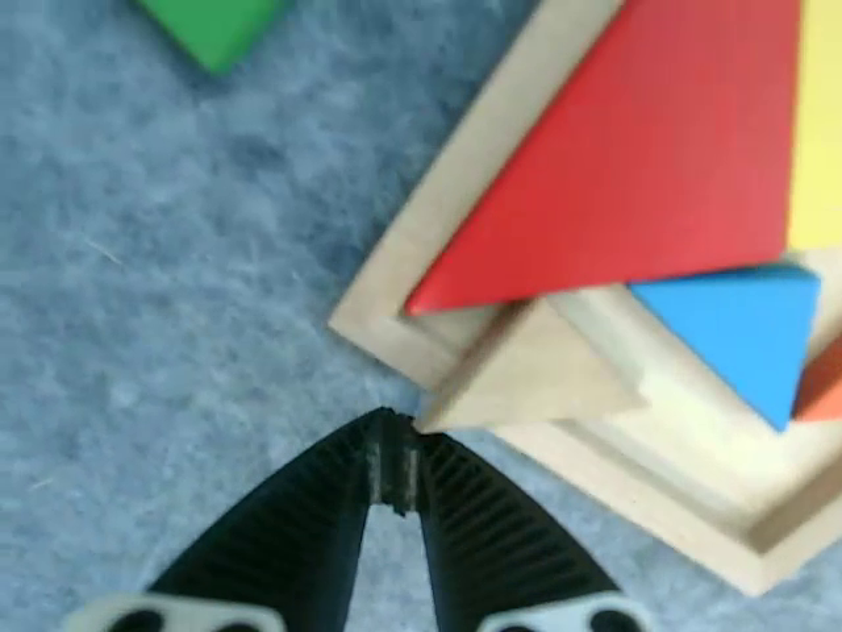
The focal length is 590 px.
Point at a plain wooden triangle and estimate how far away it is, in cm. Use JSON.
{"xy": [533, 369], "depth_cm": 11.7}
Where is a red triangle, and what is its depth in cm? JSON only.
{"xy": [650, 174], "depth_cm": 10.2}
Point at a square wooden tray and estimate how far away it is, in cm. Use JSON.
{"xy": [743, 497], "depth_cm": 14.2}
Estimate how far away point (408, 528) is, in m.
0.151
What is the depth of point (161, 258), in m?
0.122
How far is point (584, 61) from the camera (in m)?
0.096
